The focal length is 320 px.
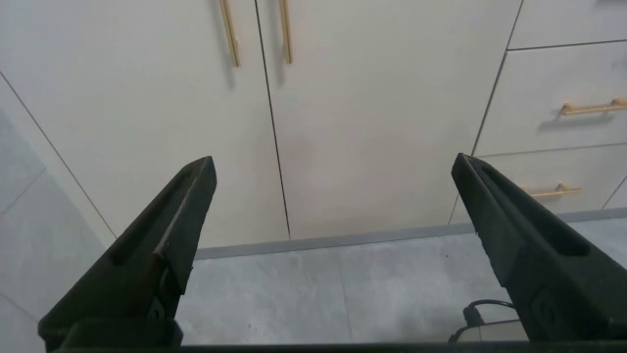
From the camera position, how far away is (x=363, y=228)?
79.3 centimetres

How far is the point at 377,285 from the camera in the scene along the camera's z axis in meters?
0.802

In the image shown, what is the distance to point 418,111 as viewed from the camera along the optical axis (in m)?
0.596

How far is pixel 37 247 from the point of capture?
572 mm

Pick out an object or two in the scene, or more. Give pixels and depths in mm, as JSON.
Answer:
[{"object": "cream double doors", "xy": [382, 118], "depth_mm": 598}, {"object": "grey floor", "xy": [333, 284], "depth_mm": 812}]

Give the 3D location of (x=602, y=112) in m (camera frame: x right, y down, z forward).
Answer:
(0.585, -0.136, 0.636)

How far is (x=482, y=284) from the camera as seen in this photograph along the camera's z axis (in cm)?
79.3

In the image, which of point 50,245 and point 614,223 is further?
point 614,223

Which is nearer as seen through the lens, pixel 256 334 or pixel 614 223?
pixel 256 334

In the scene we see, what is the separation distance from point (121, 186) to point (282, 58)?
0.409 metres

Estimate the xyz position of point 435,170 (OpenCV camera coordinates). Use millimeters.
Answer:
(267, -22, 690)

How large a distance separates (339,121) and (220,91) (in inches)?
8.42

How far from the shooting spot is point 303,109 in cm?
57.1

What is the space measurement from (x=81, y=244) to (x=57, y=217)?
0.280 ft

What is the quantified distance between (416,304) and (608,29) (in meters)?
0.643

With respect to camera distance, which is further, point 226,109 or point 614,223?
point 614,223

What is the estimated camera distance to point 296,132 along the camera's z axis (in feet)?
1.970

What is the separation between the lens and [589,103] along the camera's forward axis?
62.1 cm
